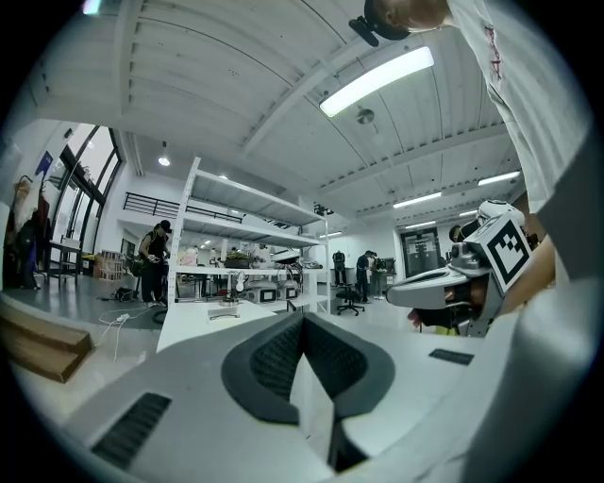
<question>the surface at (200,221) vs the surface at (274,118), which is further away</question>
<answer>the surface at (274,118)</answer>
<question>How far apart, point to point, are the surface at (274,118) and the surface at (200,221) (feet)?</question>
<answer>about 4.5 ft</answer>
<question>Please tell me whether the surface at (325,160) or the surface at (350,269) is farther from the camera.</question>
<answer>the surface at (350,269)</answer>
<question>how about the surface at (295,123), is it farther than 8 ft from the camera
Reply YES or NO.</question>
<answer>NO</answer>
